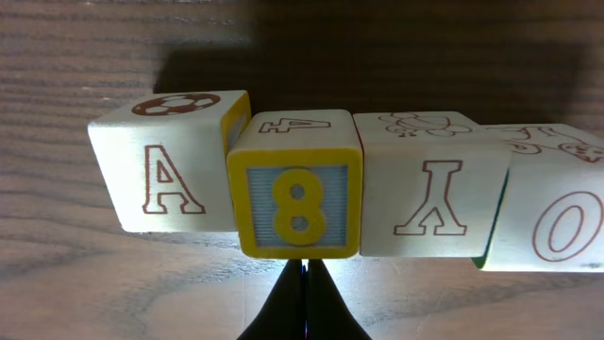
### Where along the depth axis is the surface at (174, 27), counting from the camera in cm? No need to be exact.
about 8 centimetres

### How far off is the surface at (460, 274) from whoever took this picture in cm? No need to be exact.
about 11 centimetres

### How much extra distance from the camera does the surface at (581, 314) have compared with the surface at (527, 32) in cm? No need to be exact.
about 4 centimetres

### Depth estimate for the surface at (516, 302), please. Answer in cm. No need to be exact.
about 12 centimetres

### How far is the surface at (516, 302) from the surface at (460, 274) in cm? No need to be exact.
about 3 centimetres

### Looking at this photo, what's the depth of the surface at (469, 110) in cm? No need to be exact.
about 9 centimetres

